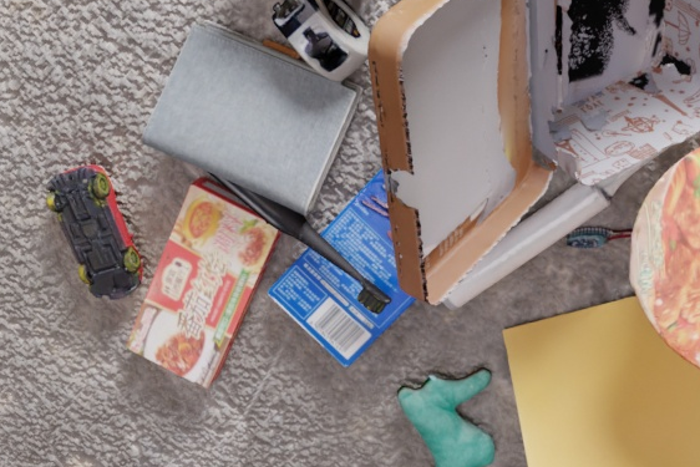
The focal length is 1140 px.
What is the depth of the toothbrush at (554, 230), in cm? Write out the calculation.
Edges: (443, 303), (646, 161)
Actual span parallel to the image plane: about 17.4 cm
Apparent span = sqrt((646 - 443)^2 + (303 - 161)^2) = 248 px
Depth = focal length * actual span / apparent span = 1140 * 17.4 / 248 = 80.0 cm
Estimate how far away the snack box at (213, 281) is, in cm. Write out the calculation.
Edges: (238, 201), (165, 369)
Actual span parallel to the image plane: about 14.1 cm
Apparent span = sqrt((238 - 165)^2 + (369 - 201)^2) = 183 px
Depth = focal length * actual span / apparent span = 1140 * 14.1 / 183 = 87.8 cm
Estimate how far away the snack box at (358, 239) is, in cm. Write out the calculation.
Edges: (382, 176), (269, 295)
Actual span parallel to the image plane: about 12.1 cm
Apparent span = sqrt((382 - 269)^2 + (295 - 176)^2) = 164 px
Depth = focal length * actual span / apparent span = 1140 * 12.1 / 164 = 84.1 cm
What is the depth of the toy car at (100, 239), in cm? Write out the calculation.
Edges: (67, 169), (124, 297)
Actual span parallel to the image plane: about 10.8 cm
Apparent span = sqrt((124 - 67)^2 + (297 - 169)^2) = 140 px
Depth = focal length * actual span / apparent span = 1140 * 10.8 / 140 = 87.9 cm
